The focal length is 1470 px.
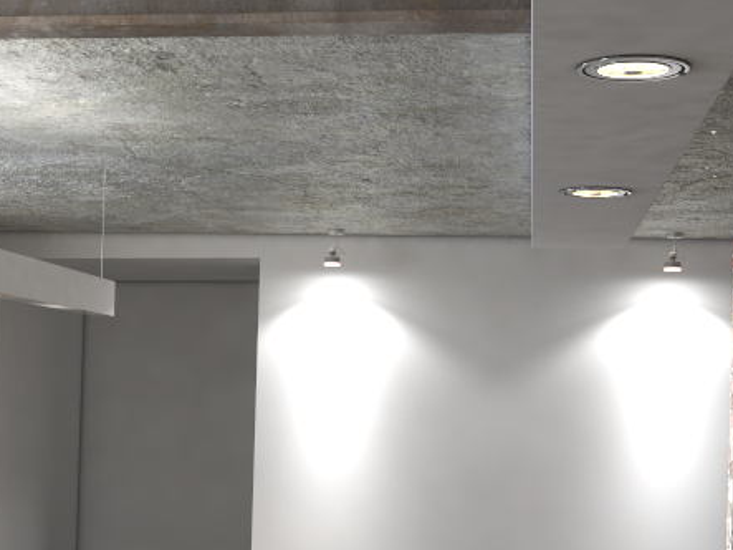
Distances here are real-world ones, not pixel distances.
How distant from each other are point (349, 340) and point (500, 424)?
0.81m

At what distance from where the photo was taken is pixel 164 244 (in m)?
7.06

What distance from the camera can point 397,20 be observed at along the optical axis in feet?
8.70

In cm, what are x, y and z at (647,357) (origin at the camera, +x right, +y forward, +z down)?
(128, 676, 38)

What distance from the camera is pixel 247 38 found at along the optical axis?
3.18 meters

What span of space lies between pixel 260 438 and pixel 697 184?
2.66m

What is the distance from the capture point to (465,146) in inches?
176

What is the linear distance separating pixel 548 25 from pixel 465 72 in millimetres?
986

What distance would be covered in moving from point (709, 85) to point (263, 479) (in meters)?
4.37

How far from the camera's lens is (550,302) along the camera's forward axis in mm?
6830

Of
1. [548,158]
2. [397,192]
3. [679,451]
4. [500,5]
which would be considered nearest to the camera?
[500,5]

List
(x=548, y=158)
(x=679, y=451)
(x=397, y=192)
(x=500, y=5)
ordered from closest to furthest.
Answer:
(x=500, y=5) → (x=548, y=158) → (x=397, y=192) → (x=679, y=451)

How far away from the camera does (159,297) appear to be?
27.7 ft

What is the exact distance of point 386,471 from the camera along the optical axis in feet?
22.5

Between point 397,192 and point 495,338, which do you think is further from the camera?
point 495,338

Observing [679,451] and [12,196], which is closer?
[12,196]

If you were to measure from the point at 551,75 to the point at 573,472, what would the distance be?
13.6ft

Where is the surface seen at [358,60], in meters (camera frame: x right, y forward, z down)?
(-0.02, 3.36, -0.48)

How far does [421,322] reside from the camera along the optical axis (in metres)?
6.89

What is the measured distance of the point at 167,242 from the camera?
705 centimetres

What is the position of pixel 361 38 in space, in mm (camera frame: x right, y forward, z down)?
(-12, 3156, -497)

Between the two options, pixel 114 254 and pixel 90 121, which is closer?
pixel 90 121

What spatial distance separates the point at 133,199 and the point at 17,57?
2.49m
